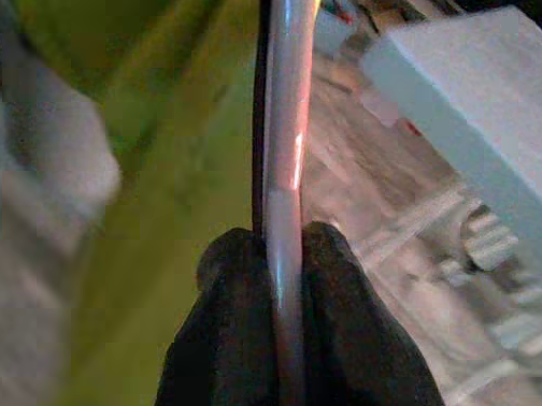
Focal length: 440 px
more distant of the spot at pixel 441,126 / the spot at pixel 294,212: the spot at pixel 441,126
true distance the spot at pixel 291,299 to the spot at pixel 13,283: 91 cm
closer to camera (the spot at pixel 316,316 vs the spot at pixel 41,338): the spot at pixel 316,316
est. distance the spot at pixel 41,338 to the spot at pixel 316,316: 88 cm
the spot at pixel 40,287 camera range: 83 cm
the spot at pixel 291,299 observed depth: 7 cm
